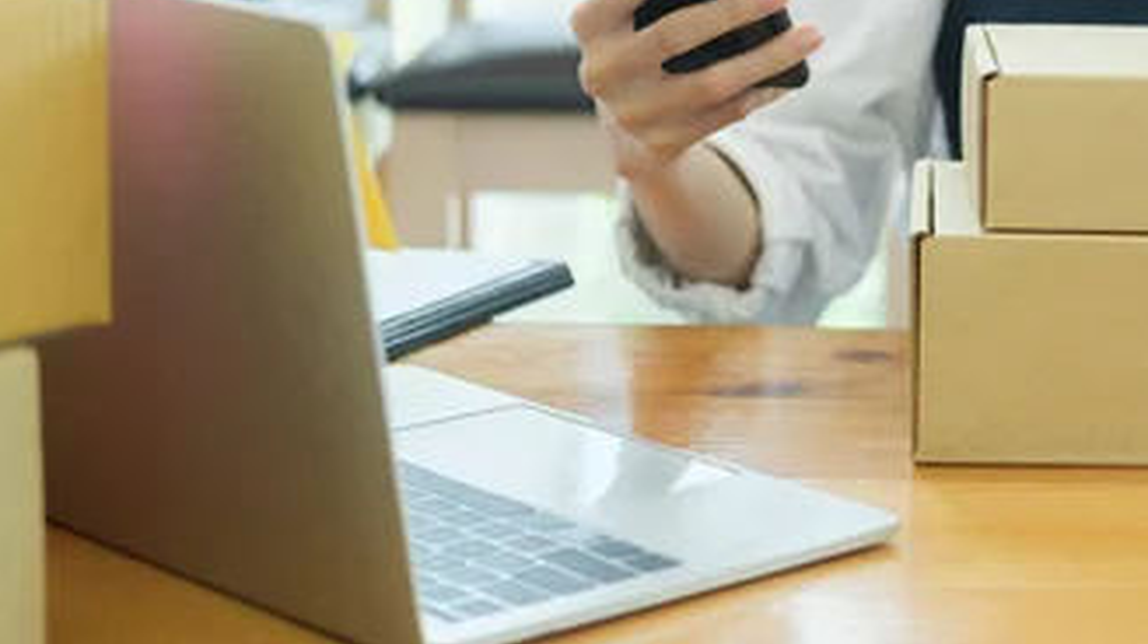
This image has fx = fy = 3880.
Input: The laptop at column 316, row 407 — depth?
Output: 1.23 m
